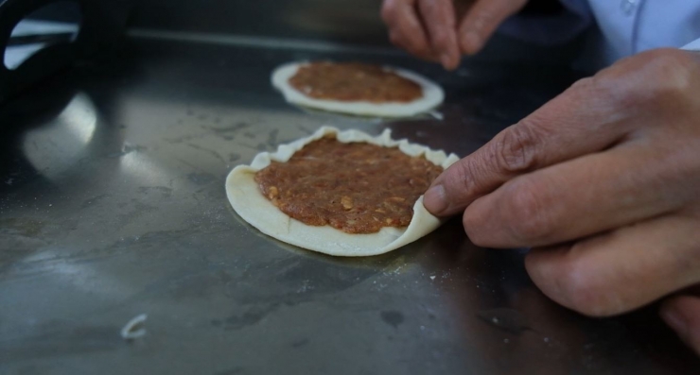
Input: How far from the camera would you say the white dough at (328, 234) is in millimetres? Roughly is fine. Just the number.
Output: 335
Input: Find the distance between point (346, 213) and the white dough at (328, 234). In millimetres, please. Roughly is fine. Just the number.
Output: 16
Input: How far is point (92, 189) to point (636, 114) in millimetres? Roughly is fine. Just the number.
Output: 228
